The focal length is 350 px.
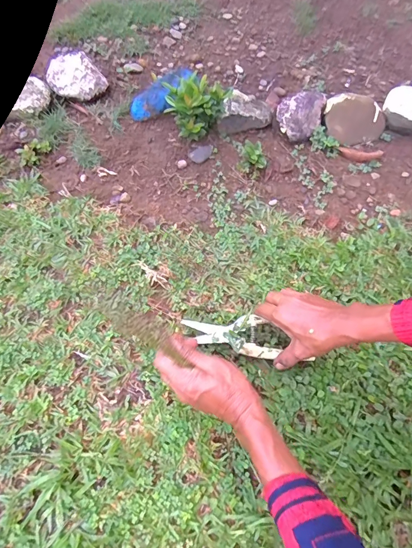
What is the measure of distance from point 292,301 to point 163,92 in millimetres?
556

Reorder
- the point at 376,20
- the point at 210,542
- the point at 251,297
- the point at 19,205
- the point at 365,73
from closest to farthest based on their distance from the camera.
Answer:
the point at 210,542 < the point at 251,297 < the point at 19,205 < the point at 365,73 < the point at 376,20

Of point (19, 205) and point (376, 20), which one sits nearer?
point (19, 205)

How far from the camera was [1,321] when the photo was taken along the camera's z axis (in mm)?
538

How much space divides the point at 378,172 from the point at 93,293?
0.585 meters

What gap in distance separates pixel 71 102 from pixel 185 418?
2.374 feet

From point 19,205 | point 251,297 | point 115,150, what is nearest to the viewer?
point 251,297

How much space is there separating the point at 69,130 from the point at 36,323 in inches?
17.36

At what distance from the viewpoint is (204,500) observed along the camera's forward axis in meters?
0.426

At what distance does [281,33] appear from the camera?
95.1cm

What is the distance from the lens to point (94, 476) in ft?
1.418

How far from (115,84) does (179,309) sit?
63.1cm

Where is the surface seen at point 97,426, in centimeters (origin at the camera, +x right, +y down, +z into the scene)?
(-14.3, 20.2, 46.3)

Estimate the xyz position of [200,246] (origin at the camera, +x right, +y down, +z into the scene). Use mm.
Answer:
(-10, -47, 601)

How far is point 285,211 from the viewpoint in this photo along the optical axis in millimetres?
648

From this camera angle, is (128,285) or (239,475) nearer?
(239,475)

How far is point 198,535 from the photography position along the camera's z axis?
410 mm

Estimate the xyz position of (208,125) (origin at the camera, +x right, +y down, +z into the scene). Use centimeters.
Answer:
(0.4, -30.1, 71.0)

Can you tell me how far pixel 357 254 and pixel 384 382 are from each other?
0.211 meters

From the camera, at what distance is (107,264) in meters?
0.580

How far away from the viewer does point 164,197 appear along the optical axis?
0.673 m

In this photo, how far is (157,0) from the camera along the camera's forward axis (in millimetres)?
1020

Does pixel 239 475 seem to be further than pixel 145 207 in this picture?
No
